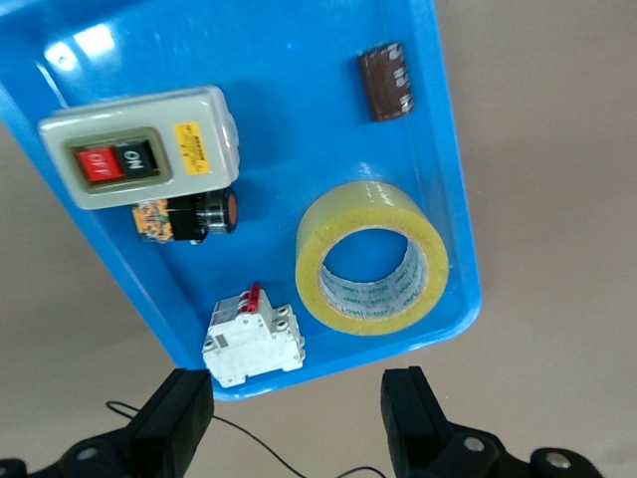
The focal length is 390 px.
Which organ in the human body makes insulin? The pancreas
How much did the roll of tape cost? The photo can't show what the tape cost, so I can't tell.
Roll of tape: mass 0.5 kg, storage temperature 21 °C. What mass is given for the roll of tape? 0.5 kg
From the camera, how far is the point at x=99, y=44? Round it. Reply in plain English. I'd estimate 24 cm.
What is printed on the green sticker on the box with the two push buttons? The sticker is yellow, not green.
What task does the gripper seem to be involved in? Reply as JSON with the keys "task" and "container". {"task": "picking or sorting electrical parts and tape", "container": "plastic tray"}
